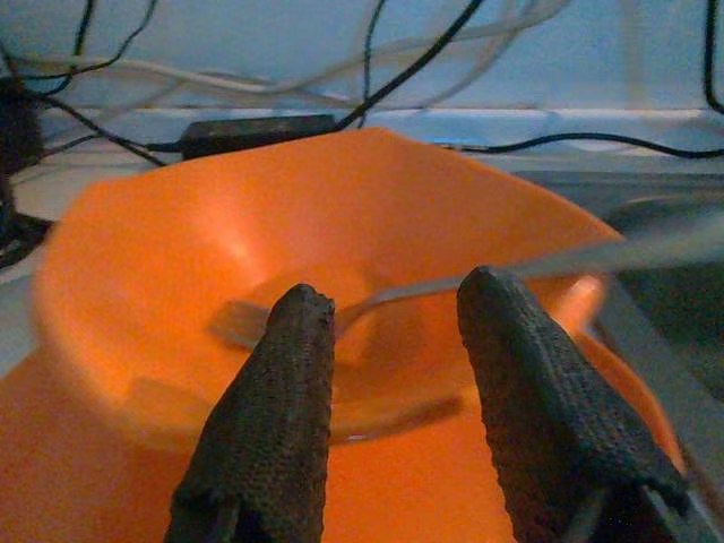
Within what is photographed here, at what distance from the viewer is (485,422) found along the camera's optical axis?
0.08 metres

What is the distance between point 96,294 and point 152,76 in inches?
12.59

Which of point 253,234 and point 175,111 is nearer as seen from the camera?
point 253,234

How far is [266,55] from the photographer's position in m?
0.38

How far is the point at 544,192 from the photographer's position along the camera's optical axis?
19.0 centimetres

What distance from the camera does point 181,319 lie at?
18.5 centimetres

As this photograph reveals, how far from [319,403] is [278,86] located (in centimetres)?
37.7

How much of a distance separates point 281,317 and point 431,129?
0.36 m

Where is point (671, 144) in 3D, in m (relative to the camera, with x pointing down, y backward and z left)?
(-0.118, -0.408, -0.275)

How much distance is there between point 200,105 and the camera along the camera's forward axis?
0.41m

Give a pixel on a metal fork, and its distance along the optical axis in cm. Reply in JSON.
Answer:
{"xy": [243, 322], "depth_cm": 20.1}

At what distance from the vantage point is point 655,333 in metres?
0.22

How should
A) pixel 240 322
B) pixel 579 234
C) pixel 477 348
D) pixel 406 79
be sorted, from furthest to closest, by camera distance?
pixel 406 79 → pixel 240 322 → pixel 579 234 → pixel 477 348

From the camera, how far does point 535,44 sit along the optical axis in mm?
375

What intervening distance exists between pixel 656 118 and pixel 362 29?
10.64 inches

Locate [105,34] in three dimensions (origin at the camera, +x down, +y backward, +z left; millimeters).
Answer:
(-202, -379, 219)

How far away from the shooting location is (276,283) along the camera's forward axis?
8.75 inches

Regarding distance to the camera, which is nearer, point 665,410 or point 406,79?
point 665,410
